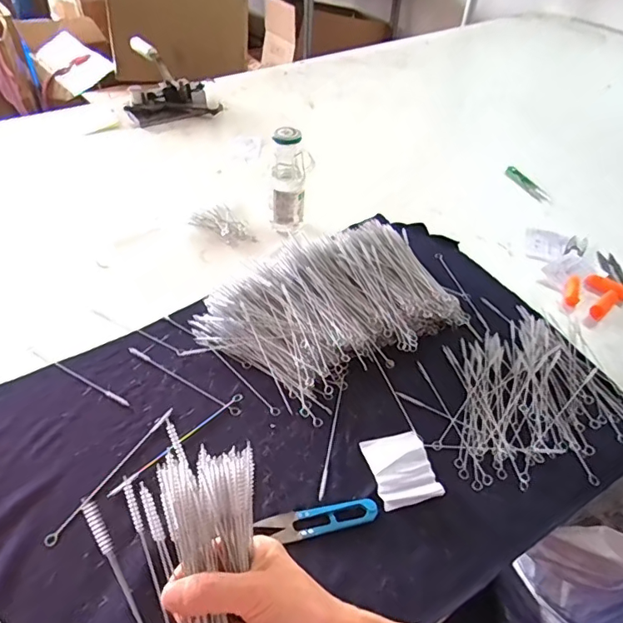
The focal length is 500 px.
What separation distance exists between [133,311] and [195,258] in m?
0.13

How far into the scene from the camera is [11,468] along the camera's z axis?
1.656 feet

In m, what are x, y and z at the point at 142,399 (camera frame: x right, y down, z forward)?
(-0.193, 0.100, 0.573)

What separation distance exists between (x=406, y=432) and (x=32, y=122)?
94.7cm

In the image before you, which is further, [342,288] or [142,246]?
[142,246]

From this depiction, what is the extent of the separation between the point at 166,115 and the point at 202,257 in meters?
0.47

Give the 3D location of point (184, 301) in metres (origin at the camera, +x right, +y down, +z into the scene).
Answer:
(-0.171, -0.014, 0.676)

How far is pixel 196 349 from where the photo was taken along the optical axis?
2.057 feet

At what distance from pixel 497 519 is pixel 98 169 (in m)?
0.85

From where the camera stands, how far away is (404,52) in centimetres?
155.8

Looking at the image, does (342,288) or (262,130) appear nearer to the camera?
(342,288)

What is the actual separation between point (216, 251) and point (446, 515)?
0.49 metres

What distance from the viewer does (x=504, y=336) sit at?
65.8 cm

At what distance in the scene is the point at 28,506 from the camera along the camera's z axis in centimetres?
47.7

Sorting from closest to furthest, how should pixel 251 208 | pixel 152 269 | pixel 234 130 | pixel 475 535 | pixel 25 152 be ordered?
pixel 475 535, pixel 152 269, pixel 251 208, pixel 25 152, pixel 234 130

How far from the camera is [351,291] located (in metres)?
0.65

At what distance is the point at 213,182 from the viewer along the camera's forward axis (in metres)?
0.91

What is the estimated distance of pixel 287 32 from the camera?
206.3 cm

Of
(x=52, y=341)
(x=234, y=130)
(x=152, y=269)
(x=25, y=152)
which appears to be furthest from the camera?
(x=234, y=130)

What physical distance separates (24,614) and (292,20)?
214.8 cm

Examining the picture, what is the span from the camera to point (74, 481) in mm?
499

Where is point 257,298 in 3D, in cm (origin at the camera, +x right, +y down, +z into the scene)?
(-7.0, -1.7, 65.2)
